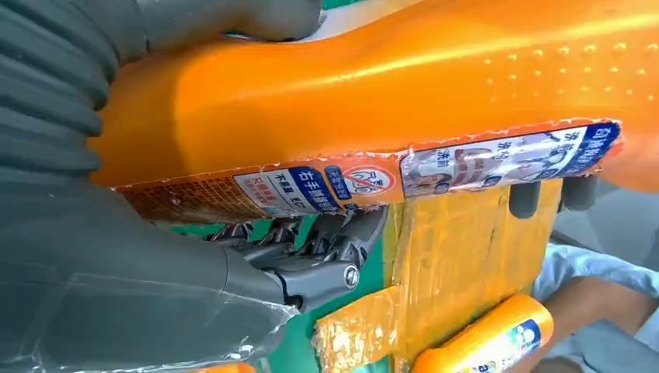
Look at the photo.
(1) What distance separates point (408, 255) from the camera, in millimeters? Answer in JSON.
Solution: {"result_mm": 401}
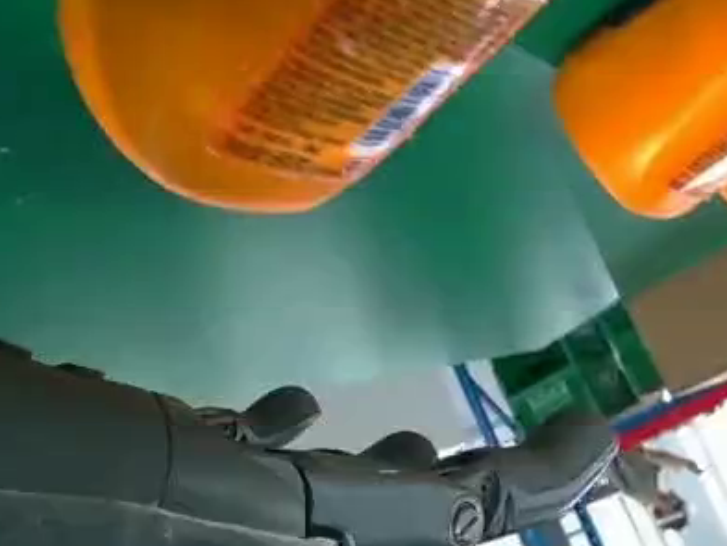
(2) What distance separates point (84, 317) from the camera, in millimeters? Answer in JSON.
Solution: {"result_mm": 383}
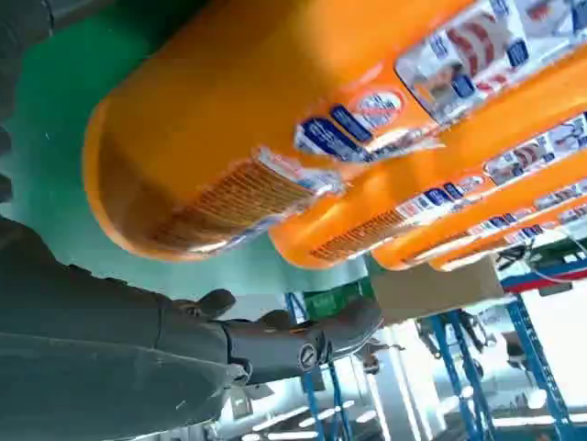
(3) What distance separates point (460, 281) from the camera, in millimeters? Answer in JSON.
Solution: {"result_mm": 800}
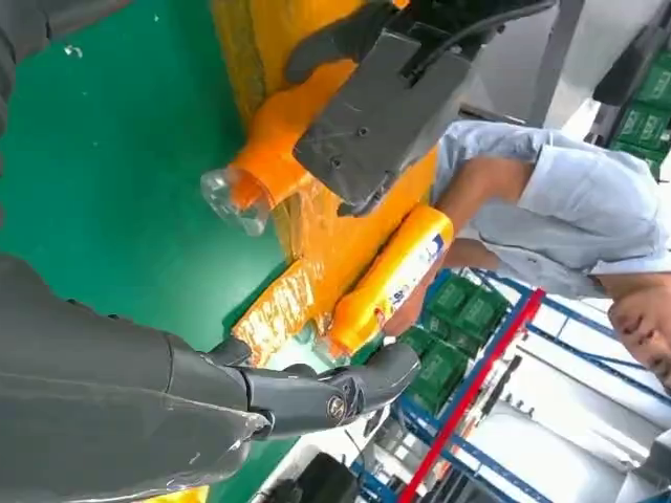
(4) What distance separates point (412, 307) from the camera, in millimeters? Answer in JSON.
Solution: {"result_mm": 764}
